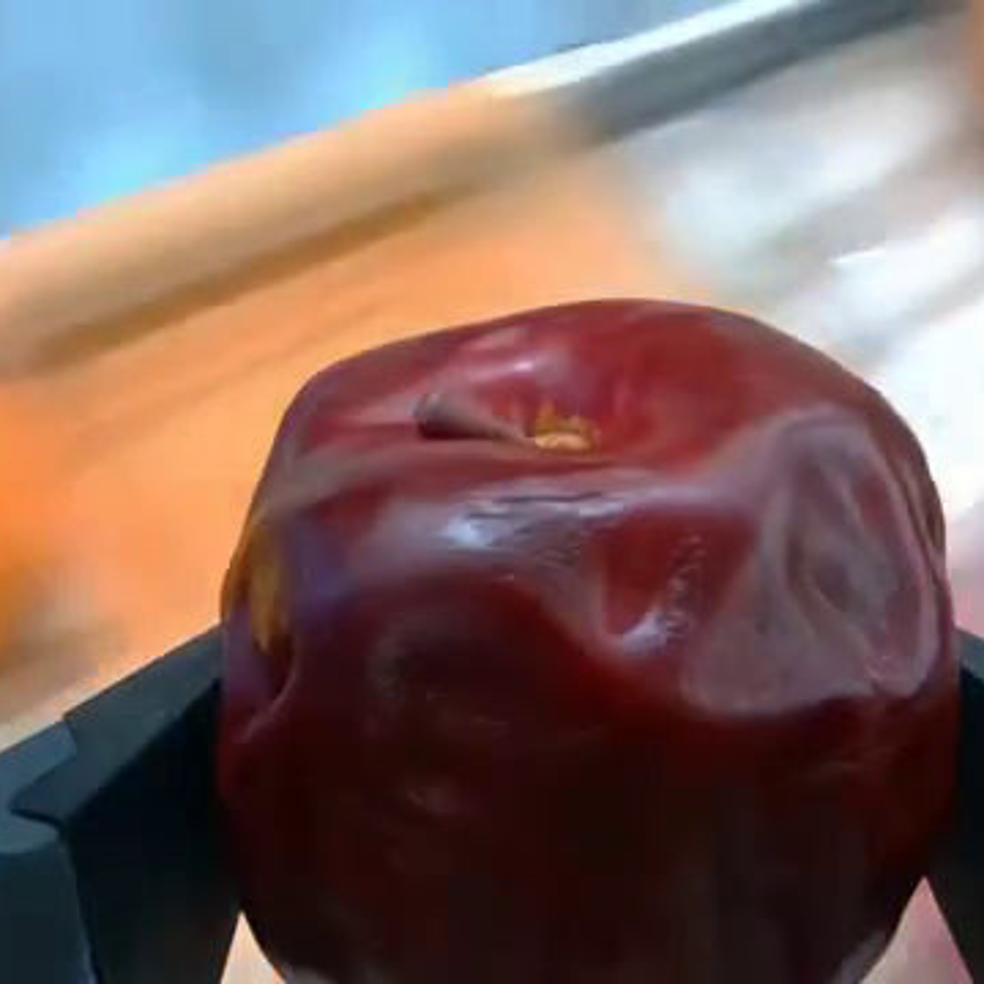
<question>Give the distance from the end effector fingertips to the dark maroon apple-like fruit near (589, 657). Answer in inches. Number only.</question>
<answer>1.9</answer>
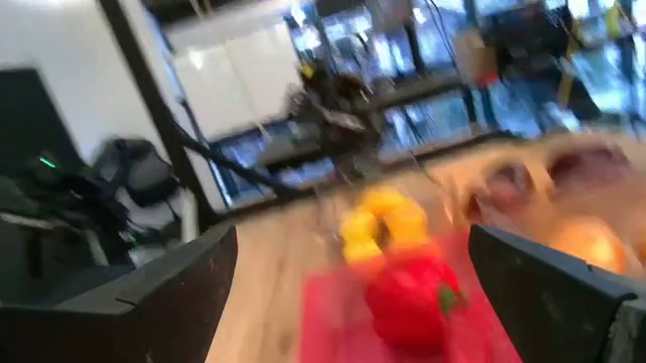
<question>Give the distance from the end effector fingertips to the red pepper near (409, 291). Answer in inches. Number only.</question>
<answer>7.5</answer>
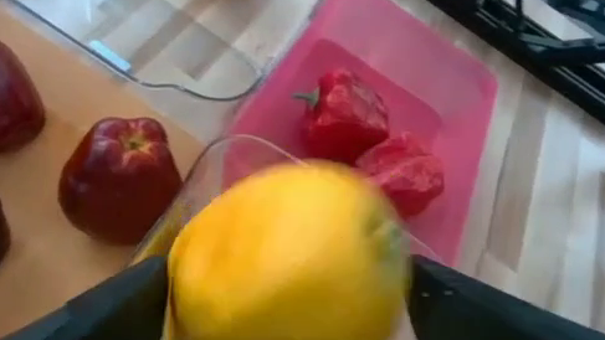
<question>Give the distance from the end effector fingertips to the yellow fruit. Answer in inches. Number only.</question>
<answer>1.0</answer>
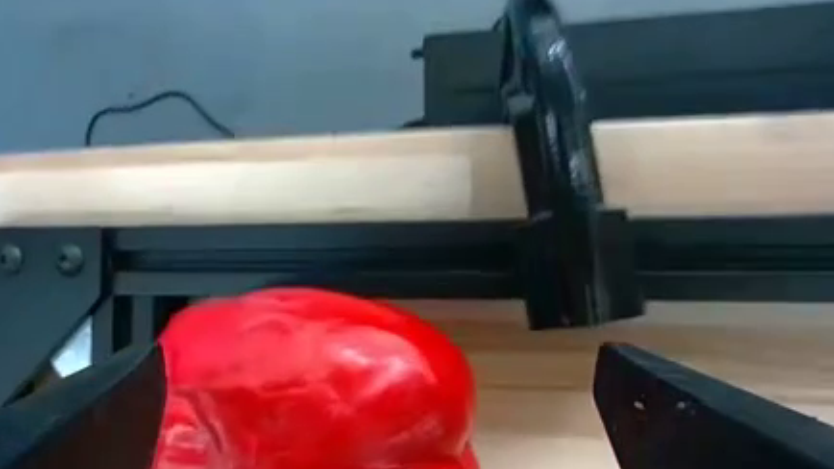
<question>Give the distance from the end effector fingertips to the bright red pepper near (319, 446). Answer in inches. Number only.</question>
<answer>0.7</answer>
